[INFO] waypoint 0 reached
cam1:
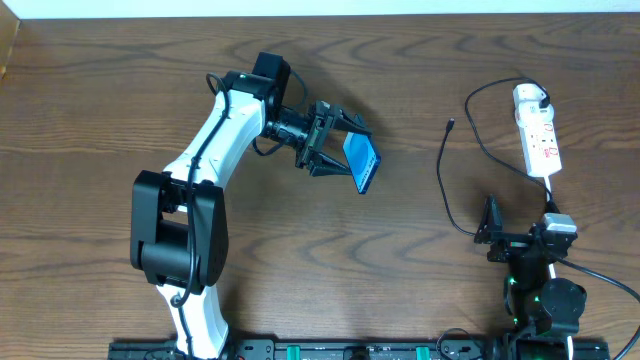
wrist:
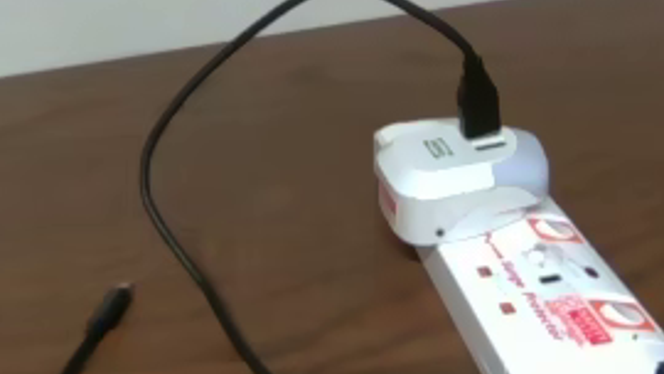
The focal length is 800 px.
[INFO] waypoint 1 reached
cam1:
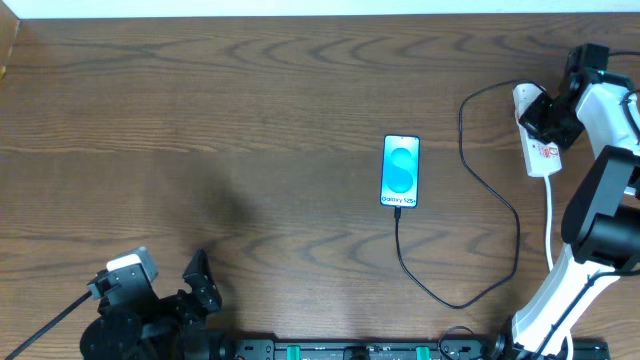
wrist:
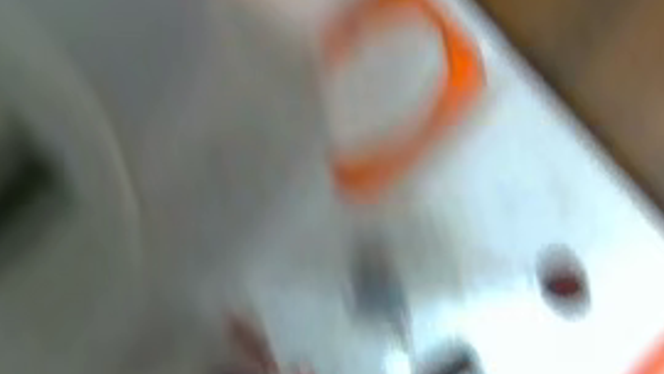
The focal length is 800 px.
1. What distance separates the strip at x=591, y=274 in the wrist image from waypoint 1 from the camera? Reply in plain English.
Estimated at 9.4 centimetres.
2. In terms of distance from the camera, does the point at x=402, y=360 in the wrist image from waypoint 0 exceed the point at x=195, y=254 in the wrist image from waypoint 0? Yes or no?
no
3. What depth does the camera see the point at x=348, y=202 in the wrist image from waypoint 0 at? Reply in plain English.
The camera is 42.1 centimetres from the point at x=348, y=202 in the wrist image from waypoint 0.
